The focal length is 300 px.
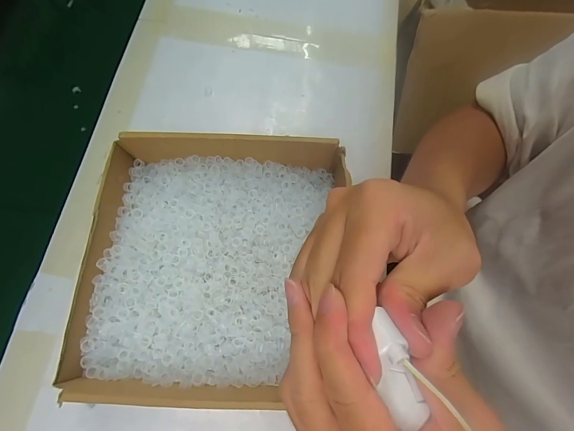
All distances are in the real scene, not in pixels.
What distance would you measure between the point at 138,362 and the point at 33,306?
5.42 inches

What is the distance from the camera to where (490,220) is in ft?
1.046

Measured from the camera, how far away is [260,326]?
0.253 metres

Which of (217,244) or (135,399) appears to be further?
(217,244)

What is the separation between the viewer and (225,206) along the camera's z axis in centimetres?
28.6

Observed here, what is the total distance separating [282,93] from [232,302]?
248 mm

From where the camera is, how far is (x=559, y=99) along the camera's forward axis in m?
0.241

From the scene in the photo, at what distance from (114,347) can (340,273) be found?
202 millimetres

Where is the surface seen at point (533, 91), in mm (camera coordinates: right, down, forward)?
(213, -107, 259)

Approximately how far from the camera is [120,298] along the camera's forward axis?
0.799ft

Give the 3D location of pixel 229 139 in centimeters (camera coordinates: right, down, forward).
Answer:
(-5.1, -6.7, 26.3)

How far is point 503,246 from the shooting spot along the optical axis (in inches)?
11.83

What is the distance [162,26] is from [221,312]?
0.362 m

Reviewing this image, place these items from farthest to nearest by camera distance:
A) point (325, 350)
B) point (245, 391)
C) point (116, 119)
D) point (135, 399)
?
point (116, 119), point (245, 391), point (135, 399), point (325, 350)

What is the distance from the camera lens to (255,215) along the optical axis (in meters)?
0.286

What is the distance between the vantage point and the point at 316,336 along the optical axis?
123 mm

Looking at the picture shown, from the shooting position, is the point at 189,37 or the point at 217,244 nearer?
the point at 217,244

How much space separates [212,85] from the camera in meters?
0.357

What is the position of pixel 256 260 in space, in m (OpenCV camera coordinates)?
(-0.028, 0.042, 0.279)

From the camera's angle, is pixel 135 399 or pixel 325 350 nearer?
pixel 325 350

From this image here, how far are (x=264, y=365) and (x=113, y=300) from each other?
0.133 metres

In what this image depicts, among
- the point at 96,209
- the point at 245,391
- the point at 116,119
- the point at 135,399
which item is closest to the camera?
the point at 135,399

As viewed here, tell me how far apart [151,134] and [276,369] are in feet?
0.727
